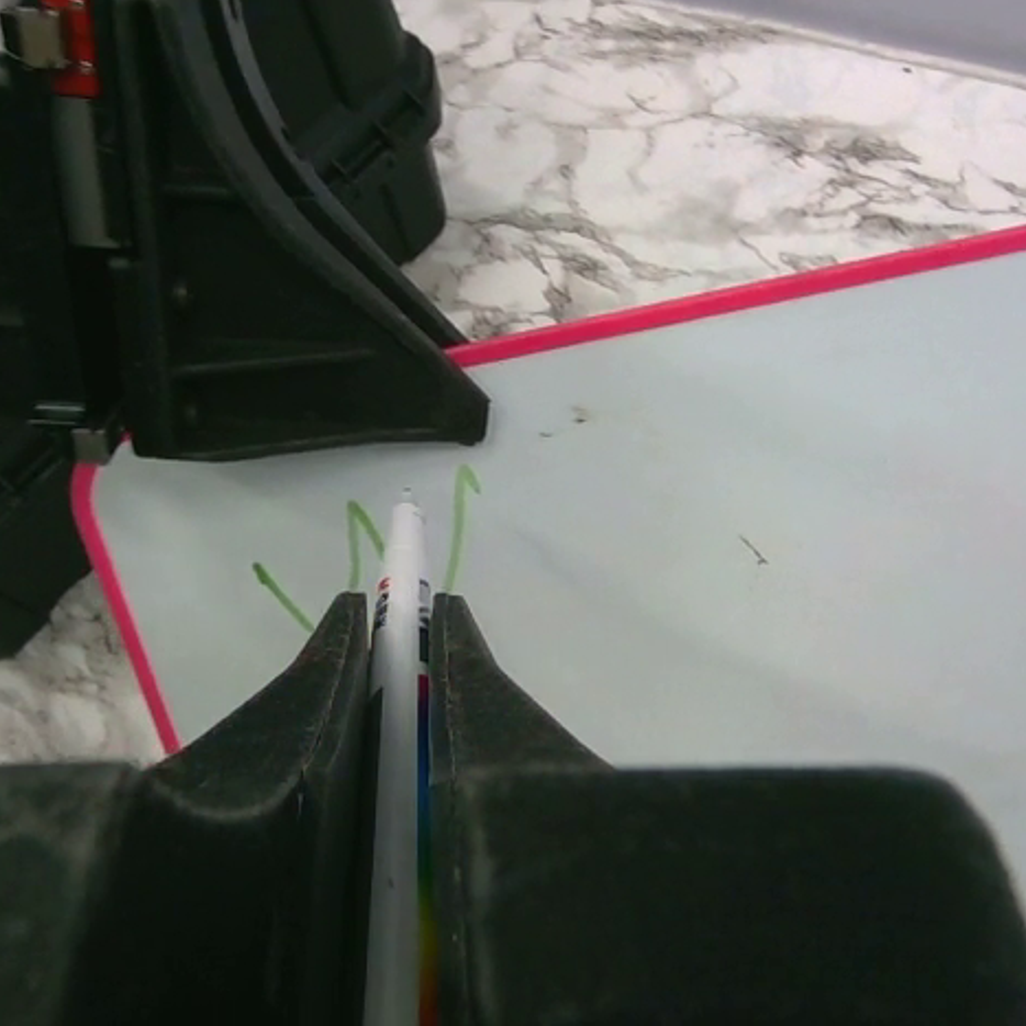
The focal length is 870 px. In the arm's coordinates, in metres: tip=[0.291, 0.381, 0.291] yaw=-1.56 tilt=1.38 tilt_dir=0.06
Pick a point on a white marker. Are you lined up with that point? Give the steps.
White marker: pixel (389, 976)
Going straight down, the gripper lands at: (407, 617)
Error right in the picture ≈ 0.010 m, ignoring height (the point only appears left of the landing spot because of the viewpoint)
Error up in the picture ≈ -0.055 m
Picture right, in the arm's axes = (cos(yaw), sin(yaw)) = (cos(-1.56), sin(-1.56)) = (0.011, -1.000)
Picture up, in the arm's axes = (-sin(yaw), cos(yaw)) = (1.000, 0.011)
Move = error right × picture right + error up × picture up = 0.010 × (0.011, -1.000) + (-0.055) × (1.000, 0.011) = (-0.055, -0.011) m
New position = tip + move = (0.291, 0.381) + (-0.055, -0.011) = (0.236, 0.370) m
Distance to move = √((-0.055)² + (-0.011)²) = 0.056 m
Lined up (within 0.02 m)? 0.056 ≥ 0.02, so no
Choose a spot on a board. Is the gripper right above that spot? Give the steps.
Board: pixel (781, 530)
Going straight down, the gripper lands at: (407, 617)
Error right in the picture ≈ 0.078 m
Error up in the picture ≈ 0.046 m
Picture right, in the arm's axes = (cos(yaw), sin(yaw)) = (cos(-1.56), sin(-1.56)) = (0.011, -1.000)
Picture up, in the arm's axes = (-sin(yaw), cos(yaw)) = (1.000, 0.011)
Move = error right × picture right + error up × picture up = 0.078 × (0.011, -1.000) + 0.046 × (1.000, 0.011) = (0.047, -0.077) m
New position = tip + move = (0.291, 0.381) + (0.047, -0.077) = (0.338, 0.304) m
Distance to move = √(0.047² + (-0.077)²) = 0.090 m
Lined up (within 0.02 m)? 0.090 ≥ 0.02, so no
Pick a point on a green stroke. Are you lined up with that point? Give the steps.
Green stroke: pixel (258, 570)
Going straight down, the gripper lands at: (407, 617)
Error right in the picture ≈ -0.063 m
Error up in the picture ≈ 0.046 m
Picture right, in the arm's axes = (cos(yaw), sin(yaw)) = (cos(-1.56), sin(-1.56)) = (0.011, -1.000)
Picture up, in the arm's axes = (-sin(yaw), cos(yaw)) = (1.000, 0.011)
Move = error right × picture right + error up × picture up = -0.063 × (0.011, -1.000) + 0.046 × (1.000, 0.011) = (0.045, 0.064) m
New position = tip + move = (0.291, 0.381) + (0.045, 0.064) = (0.336, 0.445) m
Distance to move = √(0.045² + 0.064²) = 0.078 m
Lined up (within 0.02 m)? 0.078 ≥ 0.02, so no
